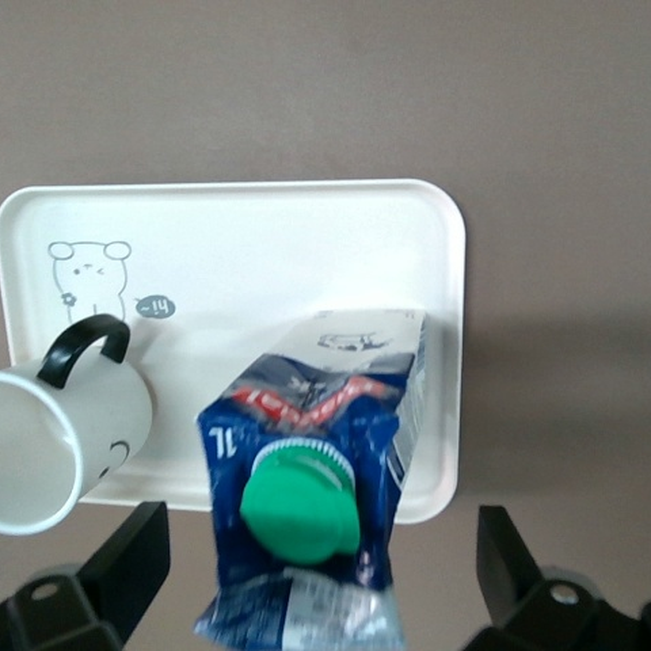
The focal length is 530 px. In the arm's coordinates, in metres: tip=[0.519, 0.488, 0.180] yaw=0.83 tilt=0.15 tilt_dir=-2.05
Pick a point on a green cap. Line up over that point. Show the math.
Green cap: at (297, 509)
Spot straight below the gripper: (328, 518)
Error right in the picture ~ -0.005 m
Error up in the picture ~ 0.012 m
Picture right, in the arm's axes = (cos(yaw), sin(yaw)) = (cos(0.83), sin(0.83)) = (0.675, 0.738)
Picture up, in the arm's axes = (-sin(yaw), cos(yaw)) = (-0.738, 0.675)
Move = error right * picture right + error up * picture up = -0.005 * (0.675, 0.738) + 0.012 * (-0.738, 0.675) = (-0.012, 0.004) m
New position = tip + move = (0.519, 0.488) + (-0.012, 0.004) = (0.507, 0.492) m
Length of the move = sqrt((-0.012)**2 + 0.004**2) = 0.013 m
Lined up already (within 0.02 m)? 0.013 < 0.02, so yes
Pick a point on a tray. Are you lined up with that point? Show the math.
Tray: at (210, 267)
Spot straight below the gripper: (328, 518)
Error right in the picture ~ -0.115 m
Error up in the picture ~ 0.071 m
Picture right, in the arm's axes = (cos(yaw), sin(yaw)) = (cos(0.83), sin(0.83)) = (0.675, 0.738)
Picture up, in the arm's axes = (-sin(yaw), cos(yaw)) = (-0.738, 0.675)
Move = error right * picture right + error up * picture up = -0.115 * (0.675, 0.738) + 0.071 * (-0.738, 0.675) = (-0.130, -0.037) m
New position = tip + move = (0.519, 0.488) + (-0.130, -0.037) = (0.389, 0.451) m
Length of the move = sqrt((-0.130)**2 + (-0.037)**2) = 0.135 m
Lined up (within 0.02 m)? 0.135 >= 0.02, so no
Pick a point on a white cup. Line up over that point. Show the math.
White cup: at (23, 437)
Spot straight below the gripper: (328, 518)
Error right in the picture ~ -0.232 m
Error up in the picture ~ -0.036 m (measured in the arm's xy plane; from this camera angle, the point appears above the landing spot)
Picture right, in the arm's axes = (cos(yaw), sin(yaw)) = (cos(0.83), sin(0.83)) = (0.675, 0.738)
Picture up, in the arm's axes = (-sin(yaw), cos(yaw)) = (-0.738, 0.675)
Move = error right * picture right + error up * picture up = -0.232 * (0.675, 0.738) + (-0.036) * (-0.738, 0.675) = (-0.130, -0.196) m
New position = tip + move = (0.519, 0.488) + (-0.130, -0.196) = (0.389, 0.292) m
Length of the move = sqrt((-0.130)**2 + (-0.196)**2) = 0.235 m
Lined up already (within 0.02 m)? 0.235 >= 0.02, so no
